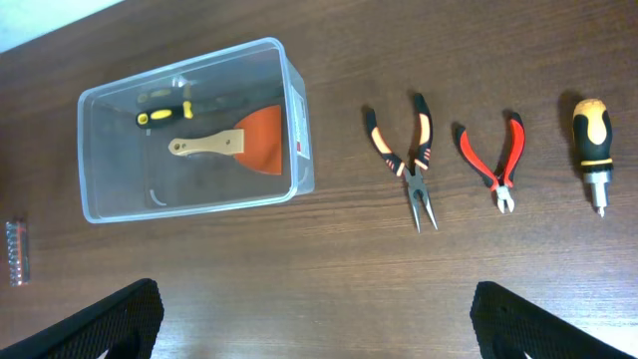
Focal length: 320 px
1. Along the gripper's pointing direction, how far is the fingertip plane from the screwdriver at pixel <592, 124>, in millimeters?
Approximately 245 mm
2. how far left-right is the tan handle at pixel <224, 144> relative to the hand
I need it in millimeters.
Left 133 mm
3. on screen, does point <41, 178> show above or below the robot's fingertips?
Above
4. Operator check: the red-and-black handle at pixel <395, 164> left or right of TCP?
Right
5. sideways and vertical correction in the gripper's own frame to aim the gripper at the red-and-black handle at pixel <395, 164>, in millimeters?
Right 94 mm, down 76 mm
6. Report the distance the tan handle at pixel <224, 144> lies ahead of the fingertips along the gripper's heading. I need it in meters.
Approximately 0.369 m
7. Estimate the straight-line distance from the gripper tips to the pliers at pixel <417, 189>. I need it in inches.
Approximately 12.5 in
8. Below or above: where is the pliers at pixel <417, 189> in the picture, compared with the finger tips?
Above
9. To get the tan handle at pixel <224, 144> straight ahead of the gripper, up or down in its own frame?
Down
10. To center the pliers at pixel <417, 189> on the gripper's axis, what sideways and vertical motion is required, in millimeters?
Right 119 mm, down 102 mm
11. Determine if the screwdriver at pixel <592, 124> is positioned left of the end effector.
No
